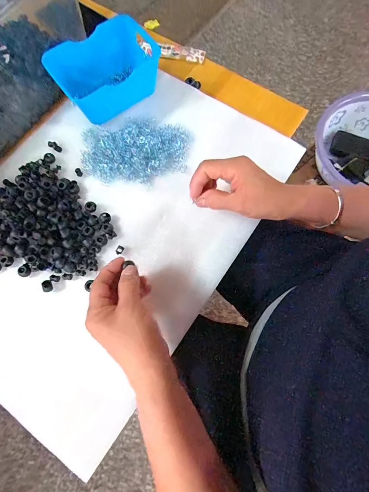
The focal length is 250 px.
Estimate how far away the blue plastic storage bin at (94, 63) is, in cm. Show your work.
Opposite edges: (64, 94), (153, 40)
True span ≈ 15.6 cm
Span in pixels = √((153 - 64)² + (94 - 40)²) = 104 px
Distance = focal length · true span / span in pixels = 250 · 15.6 / 104 = 37.5 cm
